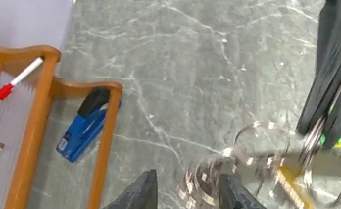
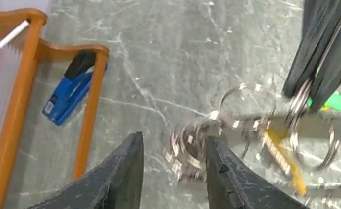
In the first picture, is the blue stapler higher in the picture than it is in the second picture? no
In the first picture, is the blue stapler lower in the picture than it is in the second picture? yes
